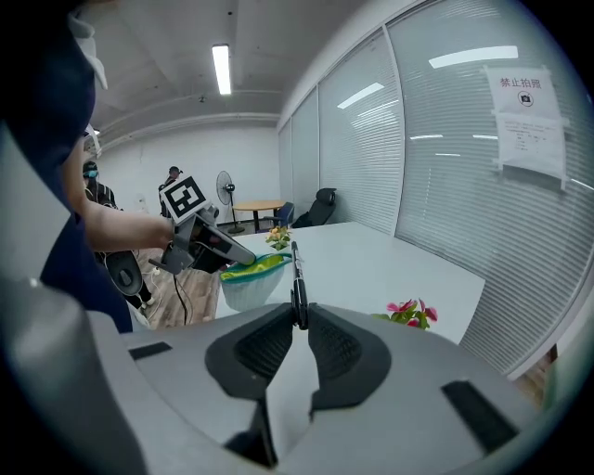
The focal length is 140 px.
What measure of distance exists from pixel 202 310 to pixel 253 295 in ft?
4.455

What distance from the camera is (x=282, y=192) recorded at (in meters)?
3.309

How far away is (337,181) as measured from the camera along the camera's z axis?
1351mm

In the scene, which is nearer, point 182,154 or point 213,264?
point 213,264

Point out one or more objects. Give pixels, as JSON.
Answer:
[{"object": "slim black pen", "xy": [295, 272]}]

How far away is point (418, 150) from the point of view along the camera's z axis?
59.1 centimetres

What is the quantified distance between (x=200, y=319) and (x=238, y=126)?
12.615 ft

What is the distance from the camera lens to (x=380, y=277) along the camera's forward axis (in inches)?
18.50

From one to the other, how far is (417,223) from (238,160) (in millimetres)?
3589

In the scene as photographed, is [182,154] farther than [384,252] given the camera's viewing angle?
Yes

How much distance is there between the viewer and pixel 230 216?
3.293 meters

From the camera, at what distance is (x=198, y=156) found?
2.630 m

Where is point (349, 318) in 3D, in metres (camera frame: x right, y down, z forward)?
(0.029, 0.050, 0.075)

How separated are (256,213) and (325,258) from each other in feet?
6.001

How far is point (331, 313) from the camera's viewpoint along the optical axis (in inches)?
3.34

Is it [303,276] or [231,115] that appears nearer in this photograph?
[303,276]

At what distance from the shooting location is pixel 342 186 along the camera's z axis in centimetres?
129.7

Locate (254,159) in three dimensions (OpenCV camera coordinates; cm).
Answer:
(-110.8, -185.9, 310.1)
